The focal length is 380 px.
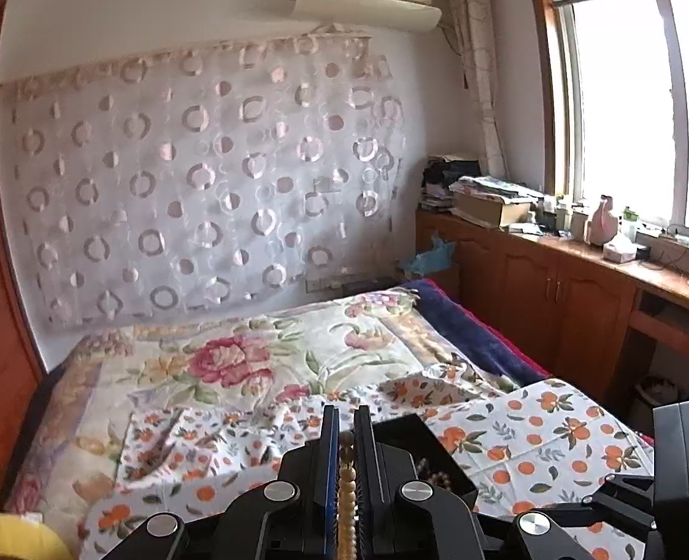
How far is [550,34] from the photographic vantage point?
1.536 meters

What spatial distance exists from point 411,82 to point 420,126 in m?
0.299

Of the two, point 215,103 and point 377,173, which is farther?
point 377,173

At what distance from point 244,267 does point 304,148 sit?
750 millimetres

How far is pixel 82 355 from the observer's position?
1.087 m

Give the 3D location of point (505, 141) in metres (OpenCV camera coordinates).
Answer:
(0.968, -0.867, 2.053)

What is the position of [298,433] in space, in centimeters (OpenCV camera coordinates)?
(-10.6, 34.7, 80.8)

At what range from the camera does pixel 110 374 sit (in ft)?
3.269

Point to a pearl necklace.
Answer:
(345, 513)

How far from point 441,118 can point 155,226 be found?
6.094ft

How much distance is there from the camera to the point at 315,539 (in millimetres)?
64

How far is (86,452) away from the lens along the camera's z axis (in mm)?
639

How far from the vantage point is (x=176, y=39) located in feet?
5.271

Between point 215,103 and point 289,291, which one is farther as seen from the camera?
point 289,291

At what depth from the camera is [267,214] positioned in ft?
6.801

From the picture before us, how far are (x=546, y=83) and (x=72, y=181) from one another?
8.513 feet

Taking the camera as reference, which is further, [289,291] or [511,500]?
[289,291]

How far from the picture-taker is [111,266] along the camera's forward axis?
1803mm
